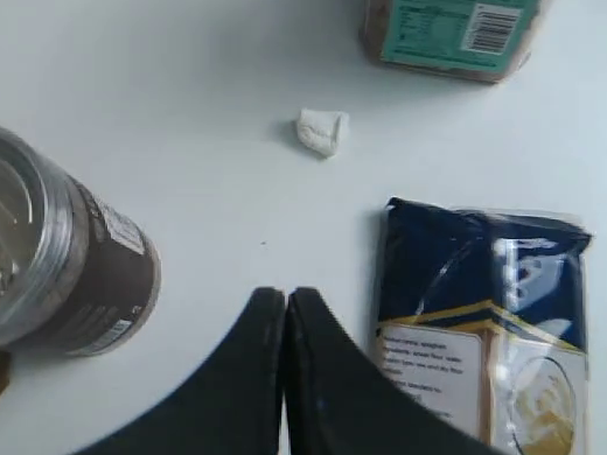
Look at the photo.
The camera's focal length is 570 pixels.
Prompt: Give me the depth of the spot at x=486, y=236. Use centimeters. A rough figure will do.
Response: Approximately 27 centimeters.

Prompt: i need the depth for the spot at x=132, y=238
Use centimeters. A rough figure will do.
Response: Looks like 27 centimeters.

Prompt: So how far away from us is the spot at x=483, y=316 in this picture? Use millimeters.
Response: Depth: 259 millimeters.

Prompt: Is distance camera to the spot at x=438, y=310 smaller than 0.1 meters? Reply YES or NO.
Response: NO.

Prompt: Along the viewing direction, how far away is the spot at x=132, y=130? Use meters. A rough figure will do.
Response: It's 0.33 meters away.

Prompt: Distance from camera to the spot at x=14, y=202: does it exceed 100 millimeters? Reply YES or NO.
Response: YES.

